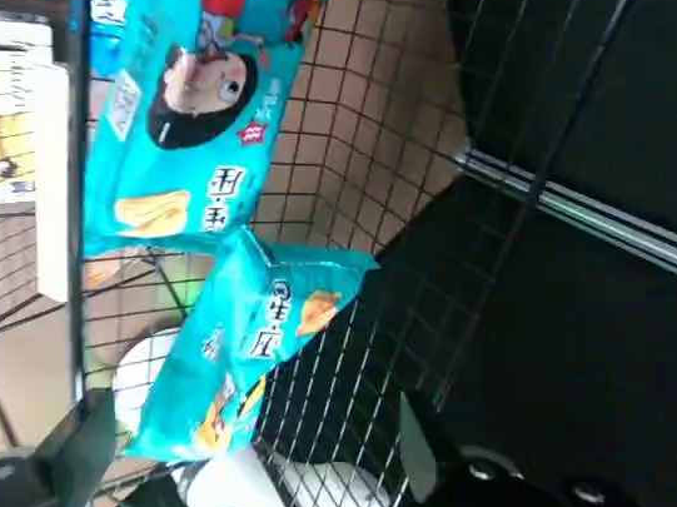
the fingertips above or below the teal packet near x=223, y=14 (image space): below
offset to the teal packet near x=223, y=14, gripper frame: left: 0.015 m, up: 0.128 m, forward: 0.037 m
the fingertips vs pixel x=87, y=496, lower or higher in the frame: higher
